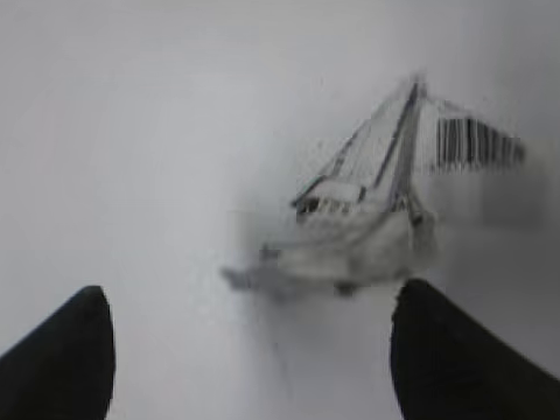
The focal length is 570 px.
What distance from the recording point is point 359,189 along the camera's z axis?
0.524 ft

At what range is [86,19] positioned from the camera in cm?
16.6

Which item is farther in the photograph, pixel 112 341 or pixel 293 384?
pixel 293 384

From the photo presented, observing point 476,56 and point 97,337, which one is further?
point 476,56

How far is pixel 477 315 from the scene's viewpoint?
0.519 ft

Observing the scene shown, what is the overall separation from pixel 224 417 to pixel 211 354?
1.9 cm

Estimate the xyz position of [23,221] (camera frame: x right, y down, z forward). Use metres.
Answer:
(-0.078, 0.003, 0.174)

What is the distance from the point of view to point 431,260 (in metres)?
0.159

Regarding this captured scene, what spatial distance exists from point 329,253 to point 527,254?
0.052 m

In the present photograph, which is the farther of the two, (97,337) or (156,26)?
(156,26)

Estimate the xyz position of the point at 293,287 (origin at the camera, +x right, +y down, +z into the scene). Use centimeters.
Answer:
(0.4, 2.2, 16.4)

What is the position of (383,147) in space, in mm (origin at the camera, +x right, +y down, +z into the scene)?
(28, -17, 158)

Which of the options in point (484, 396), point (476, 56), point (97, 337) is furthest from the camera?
point (476, 56)

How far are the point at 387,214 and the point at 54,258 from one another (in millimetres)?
101

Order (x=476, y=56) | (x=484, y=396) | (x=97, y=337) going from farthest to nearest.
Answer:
(x=476, y=56)
(x=97, y=337)
(x=484, y=396)

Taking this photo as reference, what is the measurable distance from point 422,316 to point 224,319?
0.078m

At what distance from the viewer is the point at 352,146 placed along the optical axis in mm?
159

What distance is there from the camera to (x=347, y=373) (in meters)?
0.164

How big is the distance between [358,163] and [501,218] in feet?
0.132

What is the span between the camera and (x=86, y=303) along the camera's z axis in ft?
0.345

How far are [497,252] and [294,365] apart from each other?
0.212ft

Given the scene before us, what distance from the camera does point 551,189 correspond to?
0.153 m

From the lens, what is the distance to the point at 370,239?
16.1 cm
